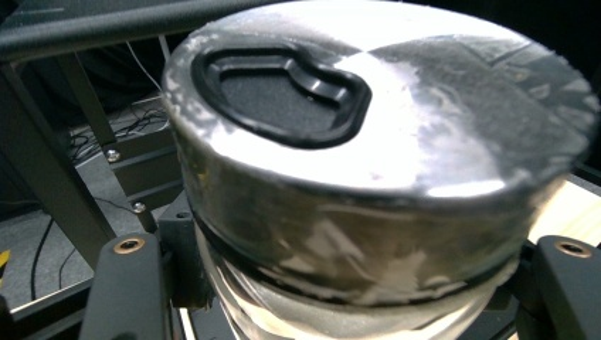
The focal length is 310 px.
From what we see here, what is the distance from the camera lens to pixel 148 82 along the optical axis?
2.05 metres

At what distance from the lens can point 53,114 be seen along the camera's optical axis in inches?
69.74

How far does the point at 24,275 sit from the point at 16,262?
9.8 centimetres

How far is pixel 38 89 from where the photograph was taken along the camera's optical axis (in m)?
1.67

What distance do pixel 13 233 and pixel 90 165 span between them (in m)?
0.50

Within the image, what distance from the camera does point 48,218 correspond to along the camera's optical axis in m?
1.44

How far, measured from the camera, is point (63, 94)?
182.1 cm

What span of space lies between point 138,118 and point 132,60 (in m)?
0.38

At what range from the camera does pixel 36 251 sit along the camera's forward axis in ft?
4.24

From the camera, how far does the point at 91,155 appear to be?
6.028ft

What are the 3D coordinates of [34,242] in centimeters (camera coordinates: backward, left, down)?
(-133.0, 115.9, 31.6)

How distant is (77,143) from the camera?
6.318 ft

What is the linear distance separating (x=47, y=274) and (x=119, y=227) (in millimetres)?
295

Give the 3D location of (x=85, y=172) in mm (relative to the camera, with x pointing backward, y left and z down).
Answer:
(-1709, 1203, 10)

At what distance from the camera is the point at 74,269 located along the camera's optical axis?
4.013 ft

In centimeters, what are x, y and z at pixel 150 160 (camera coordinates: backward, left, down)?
(-22.1, 10.8, -0.7)
